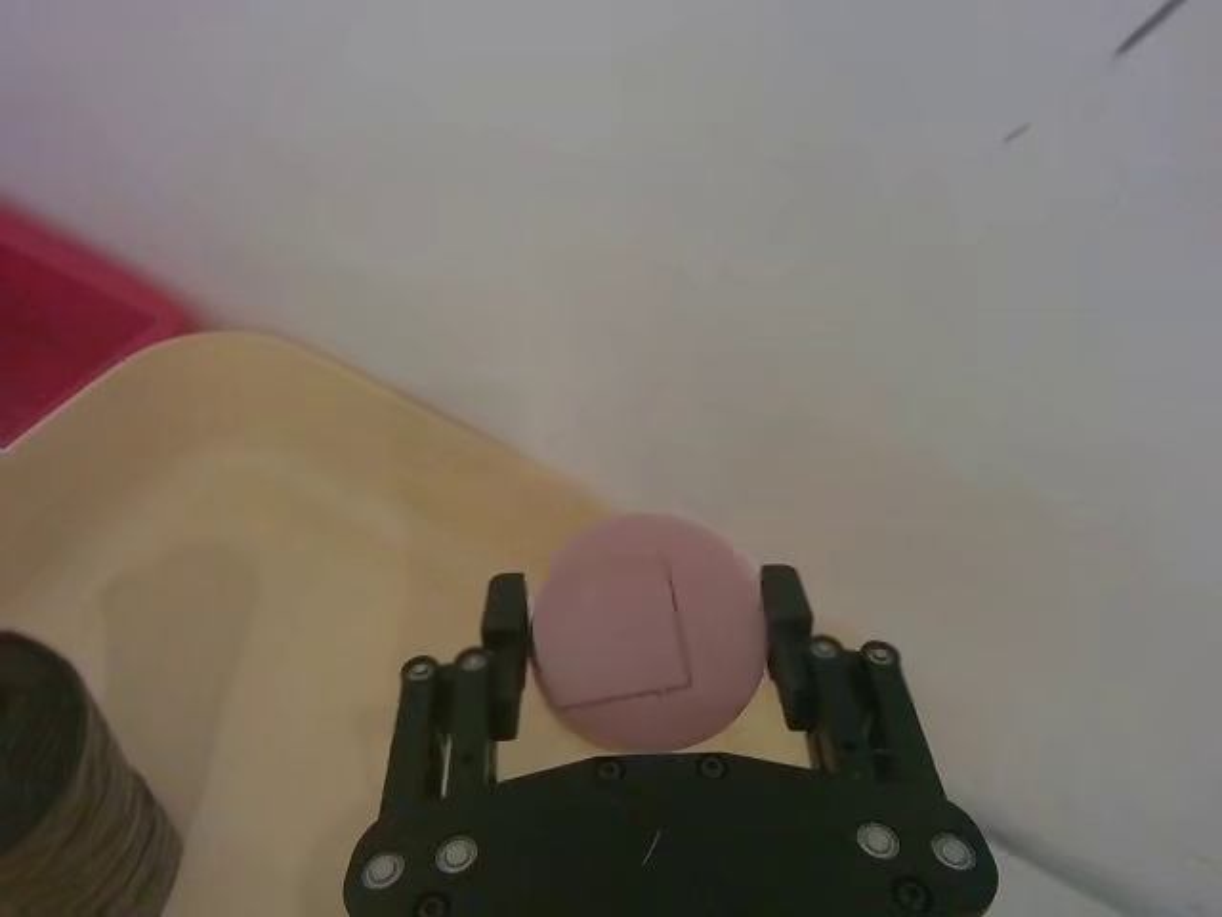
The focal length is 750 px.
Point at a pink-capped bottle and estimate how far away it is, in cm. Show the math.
Pixel: (648, 656)
Edges: (533, 633), (764, 633)
Size in the image = 764 - 533 = 231 px
True size ≈ 4.7 cm
Distance from the camera = focal length · true size / size in the image = 750 · 4.7 / 231 = 15.3 cm
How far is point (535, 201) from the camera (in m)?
0.243
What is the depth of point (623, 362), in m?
0.277
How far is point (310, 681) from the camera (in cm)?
31.3
